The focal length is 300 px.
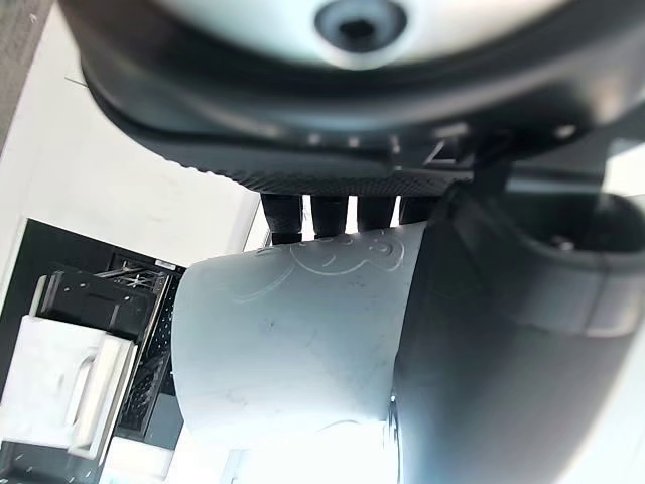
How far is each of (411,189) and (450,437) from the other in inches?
2.21

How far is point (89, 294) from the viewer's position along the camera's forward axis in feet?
2.282

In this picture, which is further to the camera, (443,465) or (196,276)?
(196,276)

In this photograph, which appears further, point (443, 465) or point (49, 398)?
point (49, 398)

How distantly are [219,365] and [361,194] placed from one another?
0.212 feet

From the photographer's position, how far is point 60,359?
671mm

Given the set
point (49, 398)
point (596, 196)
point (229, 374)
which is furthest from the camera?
point (49, 398)

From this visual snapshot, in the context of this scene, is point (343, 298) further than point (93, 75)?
Yes

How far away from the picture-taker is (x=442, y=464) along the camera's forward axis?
2.40 inches

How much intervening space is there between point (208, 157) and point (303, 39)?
0.031 meters

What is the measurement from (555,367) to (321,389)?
0.184 ft

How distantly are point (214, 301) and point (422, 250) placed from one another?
0.214 ft

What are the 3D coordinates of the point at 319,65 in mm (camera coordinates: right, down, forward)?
(-2, -28, 44)

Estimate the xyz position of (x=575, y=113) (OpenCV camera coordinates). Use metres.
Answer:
(0.037, -0.022, 0.045)

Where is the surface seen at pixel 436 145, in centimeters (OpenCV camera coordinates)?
(1.8, -1.9, 5.2)

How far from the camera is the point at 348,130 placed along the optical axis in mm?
50

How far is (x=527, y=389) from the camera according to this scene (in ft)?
0.160

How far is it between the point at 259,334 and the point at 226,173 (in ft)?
0.147

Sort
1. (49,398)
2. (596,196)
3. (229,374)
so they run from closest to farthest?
(596,196) → (229,374) → (49,398)

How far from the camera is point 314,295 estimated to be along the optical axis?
0.088 metres

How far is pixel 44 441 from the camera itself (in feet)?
2.223

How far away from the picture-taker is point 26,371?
0.658 m

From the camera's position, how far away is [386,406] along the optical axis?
0.082 metres
